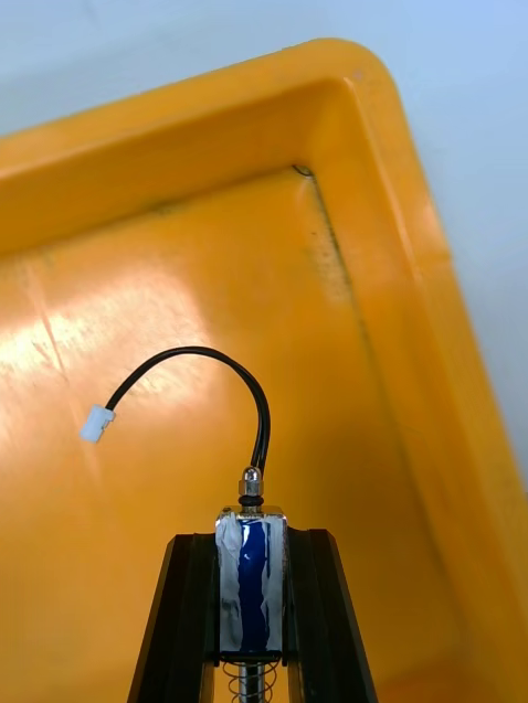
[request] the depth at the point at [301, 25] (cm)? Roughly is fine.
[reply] 23
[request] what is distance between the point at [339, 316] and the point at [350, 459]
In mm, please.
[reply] 74
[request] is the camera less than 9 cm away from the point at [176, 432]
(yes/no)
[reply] no
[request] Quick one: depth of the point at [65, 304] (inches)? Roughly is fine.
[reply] 9
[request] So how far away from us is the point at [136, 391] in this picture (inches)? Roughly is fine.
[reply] 9
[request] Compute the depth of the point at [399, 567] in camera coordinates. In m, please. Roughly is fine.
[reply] 0.23
